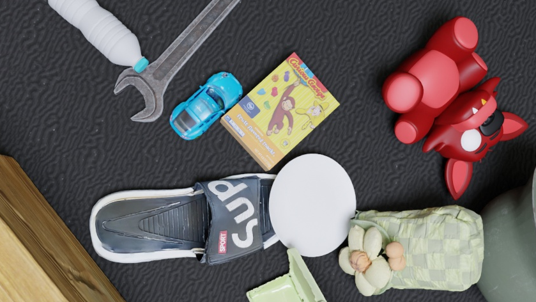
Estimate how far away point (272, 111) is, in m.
0.744
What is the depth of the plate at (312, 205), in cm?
77.4
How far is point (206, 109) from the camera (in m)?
0.734
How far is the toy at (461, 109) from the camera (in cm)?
77.8
